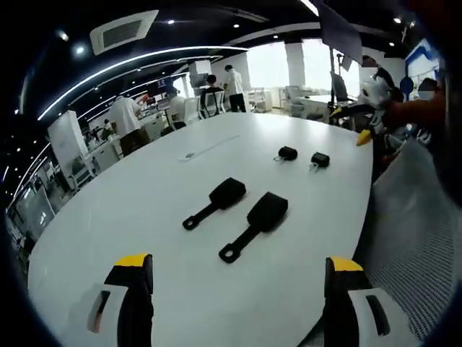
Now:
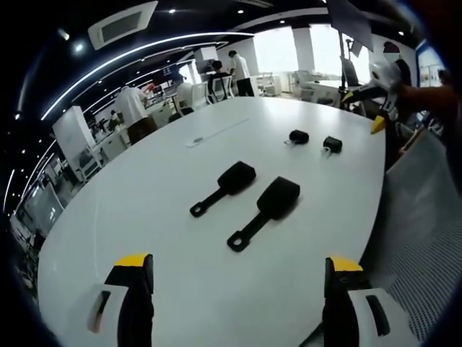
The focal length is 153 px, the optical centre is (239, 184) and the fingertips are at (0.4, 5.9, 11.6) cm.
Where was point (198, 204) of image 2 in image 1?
[191, 218]
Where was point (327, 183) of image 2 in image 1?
[314, 197]
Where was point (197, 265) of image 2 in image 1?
[190, 276]
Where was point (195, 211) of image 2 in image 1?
[187, 224]
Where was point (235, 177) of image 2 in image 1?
[226, 192]
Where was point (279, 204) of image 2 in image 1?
[268, 218]
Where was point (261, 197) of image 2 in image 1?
[251, 212]
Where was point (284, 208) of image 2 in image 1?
[273, 222]
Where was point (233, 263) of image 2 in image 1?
[225, 274]
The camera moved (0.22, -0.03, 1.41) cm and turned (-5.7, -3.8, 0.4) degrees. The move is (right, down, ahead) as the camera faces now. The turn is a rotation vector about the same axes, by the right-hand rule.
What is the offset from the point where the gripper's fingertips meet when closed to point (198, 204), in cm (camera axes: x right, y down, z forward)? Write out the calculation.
Match in image 1: (191, 218)
Lens distortion: small
Without the rotation = (191, 218) rotated by (5.7, 3.8, -0.4) degrees = (203, 202)
Shift in x = 203 - 198 = 5 px, too small to triangulate
Estimated depth ≈ 30.4 cm
Right of the camera ≈ -8.2 cm
Down from the camera ≈ 4.2 cm
From the fingertips = (right, down, depth) - fingertips = (-8.2, 4.2, 30.4) - (0.4, 5.9, 11.6) = (-8.6, -1.7, 18.8) cm
Between the fingers? no
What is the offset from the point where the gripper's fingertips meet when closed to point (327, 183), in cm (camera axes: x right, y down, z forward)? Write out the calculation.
Match in image 1: (314, 197)
Lens distortion: too large to triangulate
Estimated depth ≈ 29.1 cm
Right of the camera ≈ 19.0 cm
Down from the camera ≈ -0.2 cm
From the fingertips = (right, down, depth) - fingertips = (19.0, -0.2, 29.1) - (0.4, 5.9, 11.6) = (18.6, -6.1, 17.5) cm
Between the fingers? no
